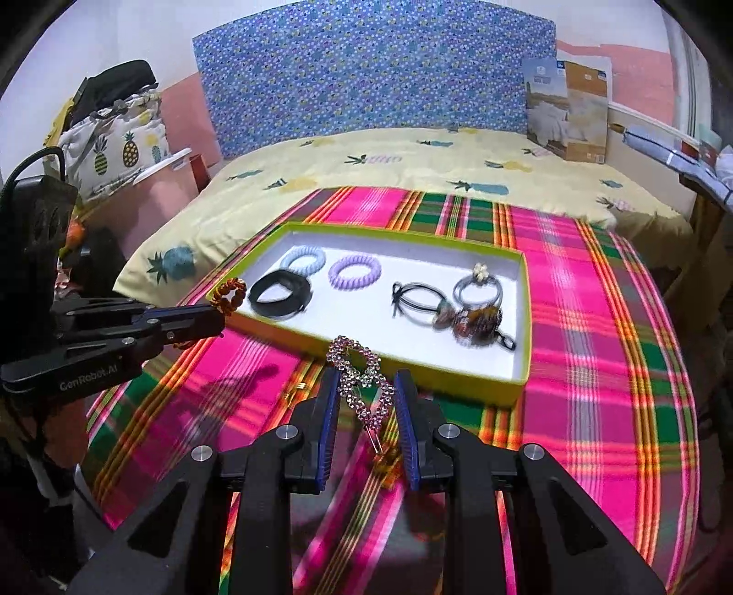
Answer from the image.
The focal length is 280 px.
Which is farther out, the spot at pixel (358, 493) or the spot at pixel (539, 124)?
The spot at pixel (539, 124).

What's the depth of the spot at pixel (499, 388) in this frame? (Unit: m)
Around 0.159 meters.

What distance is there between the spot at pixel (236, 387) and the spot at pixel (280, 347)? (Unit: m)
Around 0.052 meters.

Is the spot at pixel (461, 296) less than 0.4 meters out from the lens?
Yes.

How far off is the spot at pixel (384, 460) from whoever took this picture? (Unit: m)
Around 0.152 meters.

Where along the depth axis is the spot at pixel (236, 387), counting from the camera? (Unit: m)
Around 0.206 meters.

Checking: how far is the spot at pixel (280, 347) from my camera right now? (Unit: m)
Around 0.232 meters.

